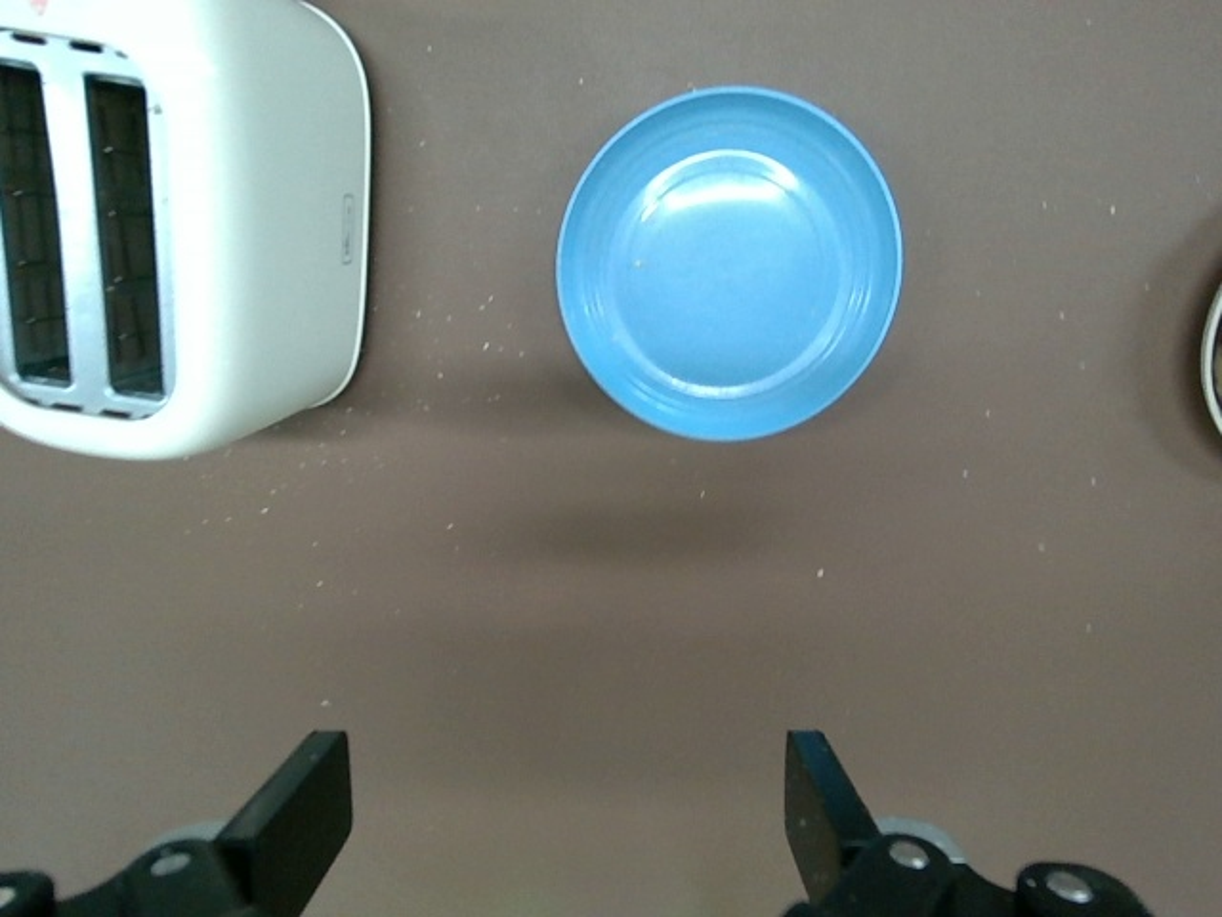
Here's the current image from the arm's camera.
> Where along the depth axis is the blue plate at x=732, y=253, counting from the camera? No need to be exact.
44 centimetres
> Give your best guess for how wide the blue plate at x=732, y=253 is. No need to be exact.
20 centimetres
